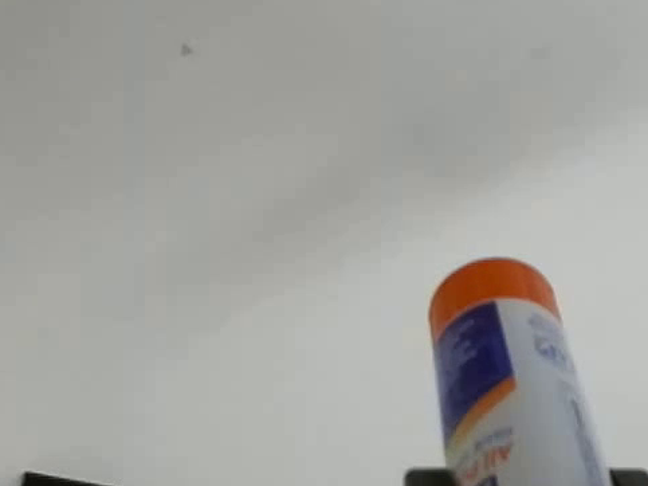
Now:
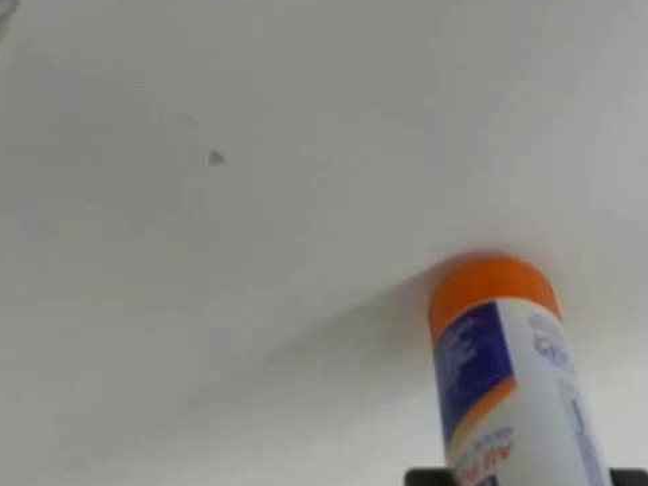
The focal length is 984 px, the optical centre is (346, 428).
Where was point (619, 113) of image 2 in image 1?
[514, 14]
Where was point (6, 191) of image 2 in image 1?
[18, 76]
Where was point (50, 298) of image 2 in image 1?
[57, 166]
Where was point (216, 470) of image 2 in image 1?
[200, 312]
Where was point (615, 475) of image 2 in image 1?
on the gripper
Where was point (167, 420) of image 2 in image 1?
[157, 270]
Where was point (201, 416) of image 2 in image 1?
[186, 266]
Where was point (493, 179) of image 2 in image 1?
[415, 68]
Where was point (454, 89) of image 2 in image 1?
out of view
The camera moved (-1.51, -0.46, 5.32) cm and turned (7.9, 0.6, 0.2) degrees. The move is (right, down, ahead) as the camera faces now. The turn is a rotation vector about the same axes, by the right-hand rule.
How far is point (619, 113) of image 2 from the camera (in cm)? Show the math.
Match in image 1: (514, 14)
Lens distortion: small
Corrected for the turn = (514, 14) rotated by (-7.9, -0.6, -0.2) degrees = (495, 166)
Disparity in x = 495 − 619 = -124 px
Pixels from centre = 495 − 346 = 149 px
Depth = (focal length × move right − pixels from centre × move ahead) ÷ disparity = (984 × (-1.51) − 149 × 5.32) ÷ (-124) = (-1485.84 − 792.68) ÷ (-124) = -2278.52 ÷ (-124) = 18.4 cm
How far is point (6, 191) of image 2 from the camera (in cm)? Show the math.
Match in image 1: (18, 76)
Lens distortion: small
Corrected for the turn = (18, 76) rotated by (-7.9, -0.6, -0.2) degrees = (18, 223)
Disparity in y = 223 − 191 = 32 px
Pixels from centre = 223 − 428 = -205 px
Depth = (focal length × move down − pixels from centre × move ahead) ÷ disparity = (984 × (-0.46) − (-205) × 5.32) ÷ 32 = (-452.64 − (-1090.6)) ÷ 32 = 637.96 ÷ 32 = 19.9 cm
